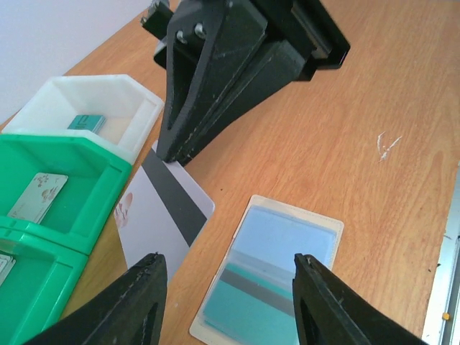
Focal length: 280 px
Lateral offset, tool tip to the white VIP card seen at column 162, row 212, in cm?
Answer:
3.1 to the left
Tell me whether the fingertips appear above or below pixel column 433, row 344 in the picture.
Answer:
above
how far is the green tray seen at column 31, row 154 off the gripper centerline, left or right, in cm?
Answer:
27.5 to the left
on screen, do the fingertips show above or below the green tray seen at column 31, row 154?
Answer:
below
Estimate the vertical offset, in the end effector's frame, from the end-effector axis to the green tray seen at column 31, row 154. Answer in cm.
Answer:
7.5 down
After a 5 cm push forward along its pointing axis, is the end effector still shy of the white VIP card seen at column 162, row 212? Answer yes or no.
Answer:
no
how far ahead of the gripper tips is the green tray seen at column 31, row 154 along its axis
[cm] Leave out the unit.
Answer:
27.9
